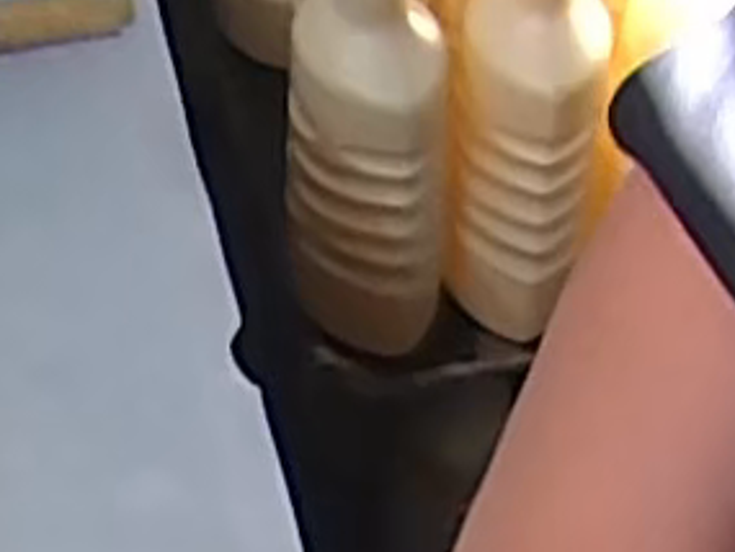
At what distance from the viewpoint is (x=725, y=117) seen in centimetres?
35.8

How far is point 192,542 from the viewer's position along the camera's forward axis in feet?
1.572

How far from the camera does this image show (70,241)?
55.4 cm

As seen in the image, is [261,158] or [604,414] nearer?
[604,414]

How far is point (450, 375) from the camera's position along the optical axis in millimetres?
814

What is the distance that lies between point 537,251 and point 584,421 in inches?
16.61

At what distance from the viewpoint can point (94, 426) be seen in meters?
0.507

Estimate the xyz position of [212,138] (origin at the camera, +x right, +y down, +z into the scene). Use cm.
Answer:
(-9.6, -8.6, 100.3)

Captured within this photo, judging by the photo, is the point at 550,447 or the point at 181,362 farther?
the point at 181,362

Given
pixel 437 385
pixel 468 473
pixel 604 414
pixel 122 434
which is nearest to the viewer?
pixel 604 414

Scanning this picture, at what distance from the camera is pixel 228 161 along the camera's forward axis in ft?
3.315

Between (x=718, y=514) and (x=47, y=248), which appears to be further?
(x=47, y=248)

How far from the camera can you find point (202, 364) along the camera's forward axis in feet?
1.697

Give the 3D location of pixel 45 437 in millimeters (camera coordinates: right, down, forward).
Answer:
(-99, 49, 506)

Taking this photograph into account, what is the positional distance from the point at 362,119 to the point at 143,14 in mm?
135

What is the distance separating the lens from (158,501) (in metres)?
0.490

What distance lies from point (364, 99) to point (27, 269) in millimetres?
204

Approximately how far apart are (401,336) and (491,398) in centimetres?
6.0

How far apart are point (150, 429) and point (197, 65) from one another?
0.506m

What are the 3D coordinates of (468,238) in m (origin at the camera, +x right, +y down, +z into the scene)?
(0.050, -0.019, 0.807)

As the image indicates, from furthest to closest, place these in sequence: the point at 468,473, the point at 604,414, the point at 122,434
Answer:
the point at 468,473 → the point at 122,434 → the point at 604,414

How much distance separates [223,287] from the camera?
53.4cm

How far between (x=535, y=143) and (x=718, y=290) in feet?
1.244
